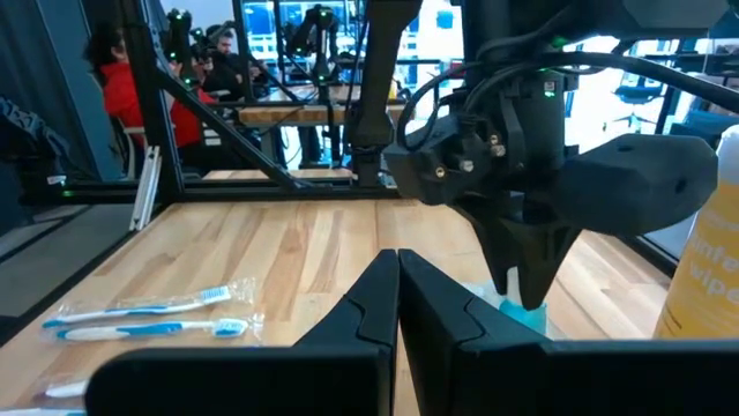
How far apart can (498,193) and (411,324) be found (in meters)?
0.165

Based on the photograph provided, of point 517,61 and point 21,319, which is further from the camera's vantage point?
point 21,319

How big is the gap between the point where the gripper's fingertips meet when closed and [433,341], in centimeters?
3.8

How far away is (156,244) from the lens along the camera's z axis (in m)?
0.539

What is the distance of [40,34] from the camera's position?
2.568m

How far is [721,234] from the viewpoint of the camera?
0.745ft

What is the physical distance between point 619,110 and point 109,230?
463.4 centimetres

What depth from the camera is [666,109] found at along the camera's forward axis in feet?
11.473

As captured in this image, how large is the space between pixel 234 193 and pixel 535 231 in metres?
0.578

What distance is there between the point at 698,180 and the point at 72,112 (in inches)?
141.91

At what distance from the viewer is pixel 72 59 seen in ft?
9.057

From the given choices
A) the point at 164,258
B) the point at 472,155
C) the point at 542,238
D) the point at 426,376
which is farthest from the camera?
the point at 164,258

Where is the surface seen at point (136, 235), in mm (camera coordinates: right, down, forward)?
(-350, 47, 566)

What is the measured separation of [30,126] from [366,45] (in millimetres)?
572

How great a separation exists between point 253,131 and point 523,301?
5.305 feet

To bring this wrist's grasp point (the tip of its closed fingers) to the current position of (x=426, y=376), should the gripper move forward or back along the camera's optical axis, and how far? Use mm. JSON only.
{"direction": "back", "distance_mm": 31}

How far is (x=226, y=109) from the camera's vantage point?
66.24 inches

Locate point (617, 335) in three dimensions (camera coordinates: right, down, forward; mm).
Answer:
(244, 128, 362)

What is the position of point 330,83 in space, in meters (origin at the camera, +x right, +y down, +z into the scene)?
(-0.164, -0.541, 1.690)

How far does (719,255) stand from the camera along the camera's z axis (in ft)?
0.751

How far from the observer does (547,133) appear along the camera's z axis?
0.208m

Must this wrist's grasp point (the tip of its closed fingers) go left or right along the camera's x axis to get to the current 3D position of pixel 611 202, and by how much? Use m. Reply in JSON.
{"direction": "right", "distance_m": 0.094}

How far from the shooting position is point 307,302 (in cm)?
41.7

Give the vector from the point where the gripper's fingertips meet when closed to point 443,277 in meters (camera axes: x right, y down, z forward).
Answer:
(0.007, -0.002, -0.025)

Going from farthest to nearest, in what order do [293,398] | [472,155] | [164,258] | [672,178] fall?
[164,258], [472,155], [672,178], [293,398]

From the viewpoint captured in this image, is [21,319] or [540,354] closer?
[540,354]

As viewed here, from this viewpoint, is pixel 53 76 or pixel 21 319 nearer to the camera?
pixel 21 319
